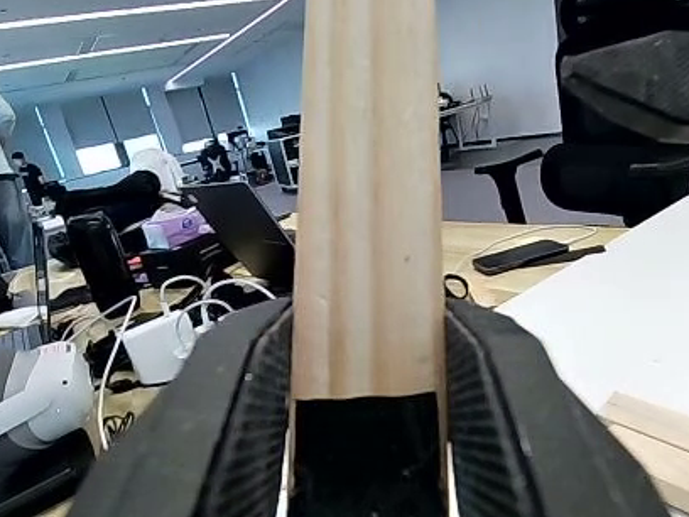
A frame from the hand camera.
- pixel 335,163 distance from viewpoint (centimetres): 10.0
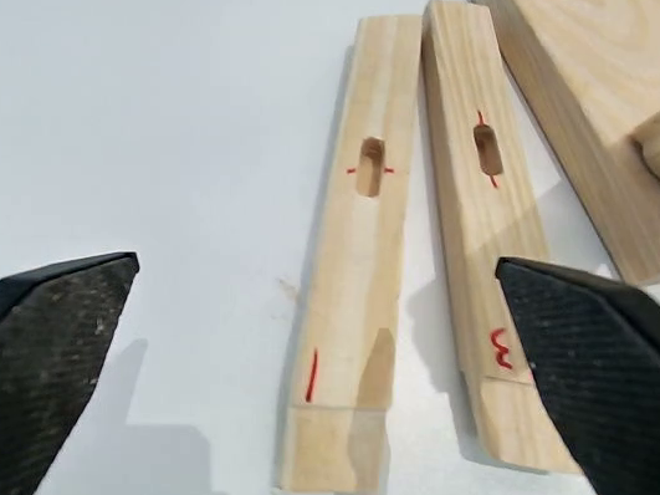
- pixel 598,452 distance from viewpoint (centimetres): 6.6
